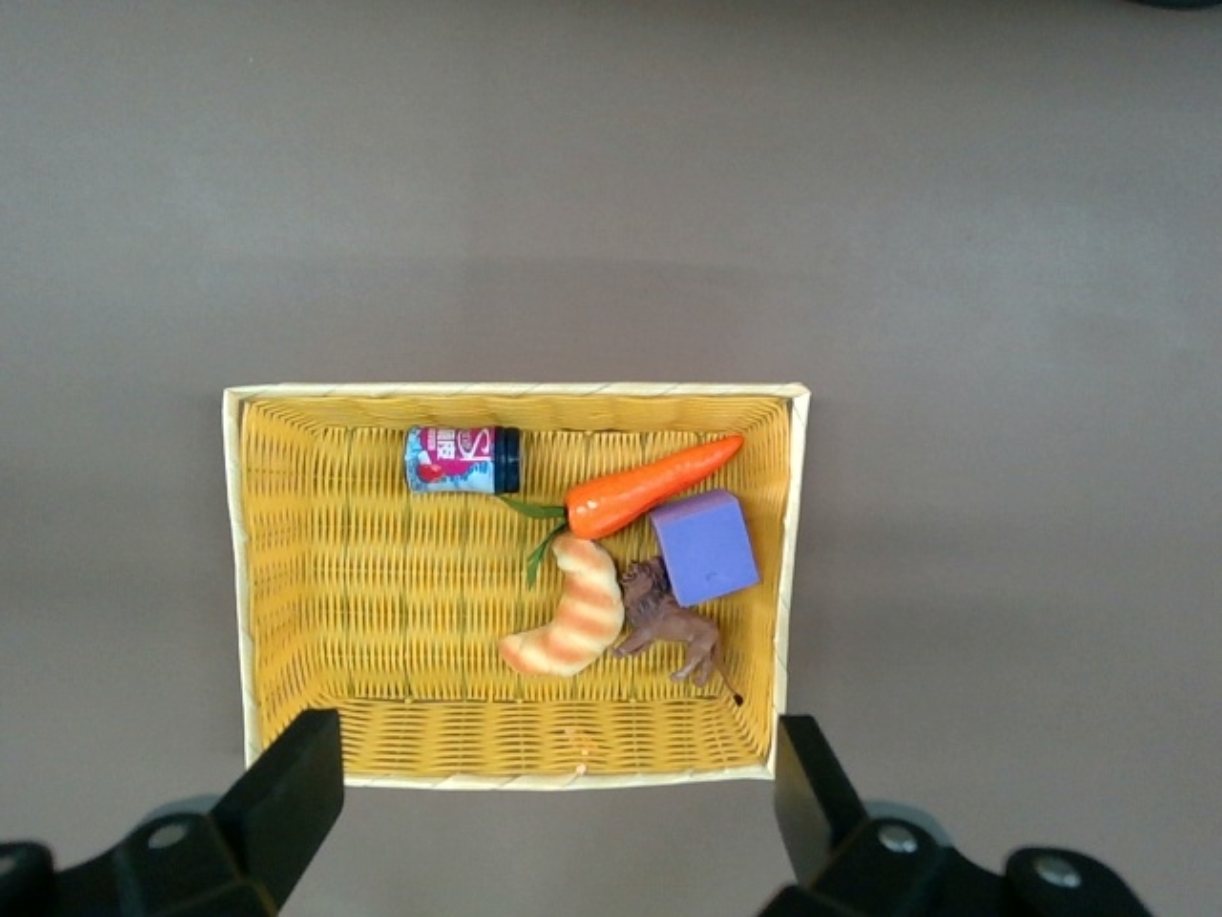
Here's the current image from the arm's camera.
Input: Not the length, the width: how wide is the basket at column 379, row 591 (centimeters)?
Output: Approximately 38.3 cm.
